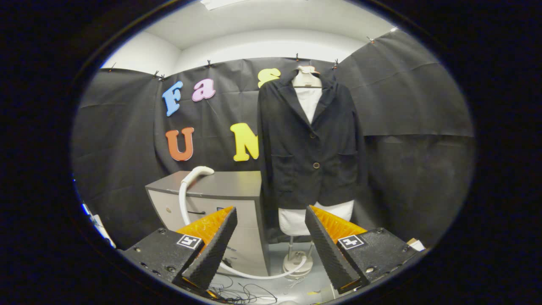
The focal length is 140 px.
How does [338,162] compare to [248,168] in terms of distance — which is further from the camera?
[248,168]

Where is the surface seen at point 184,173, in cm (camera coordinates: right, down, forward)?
(-50.7, 12.3, 63.6)

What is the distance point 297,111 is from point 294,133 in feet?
0.318

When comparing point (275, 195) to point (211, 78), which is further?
point (211, 78)

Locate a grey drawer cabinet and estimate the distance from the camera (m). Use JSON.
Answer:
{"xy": [228, 199], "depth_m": 0.427}

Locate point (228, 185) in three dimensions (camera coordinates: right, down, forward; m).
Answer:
(-0.183, 0.138, 0.502)

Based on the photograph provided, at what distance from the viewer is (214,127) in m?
0.972

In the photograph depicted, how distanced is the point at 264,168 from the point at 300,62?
1.163 meters

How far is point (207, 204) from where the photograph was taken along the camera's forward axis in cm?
43.2

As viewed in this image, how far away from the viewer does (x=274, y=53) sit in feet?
3.041

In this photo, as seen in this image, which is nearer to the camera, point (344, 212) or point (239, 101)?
point (344, 212)

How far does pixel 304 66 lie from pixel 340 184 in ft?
3.828

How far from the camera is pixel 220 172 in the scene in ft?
2.250

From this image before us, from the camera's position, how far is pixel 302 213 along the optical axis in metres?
0.503

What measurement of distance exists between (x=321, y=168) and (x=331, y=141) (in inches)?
5.14

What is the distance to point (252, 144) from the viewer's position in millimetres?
1007

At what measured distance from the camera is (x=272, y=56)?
92.9 cm

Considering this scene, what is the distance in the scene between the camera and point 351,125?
506mm
